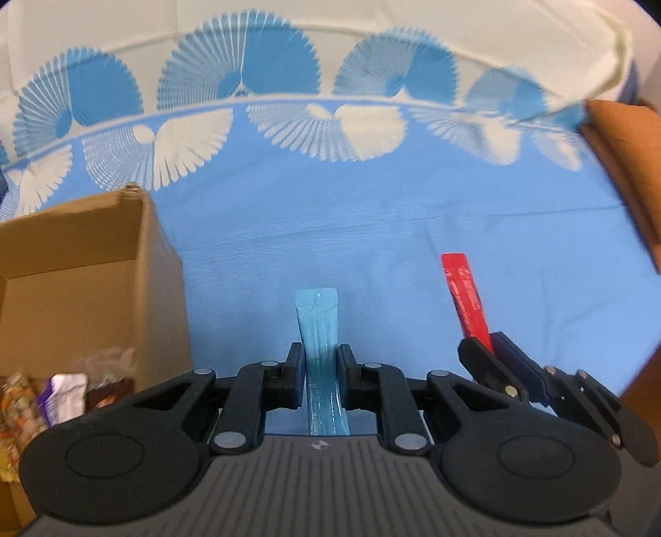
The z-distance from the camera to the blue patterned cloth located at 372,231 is 37 centimetres.
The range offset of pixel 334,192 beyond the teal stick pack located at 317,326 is 23 centimetres.
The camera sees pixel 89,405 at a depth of 20 centimetres.
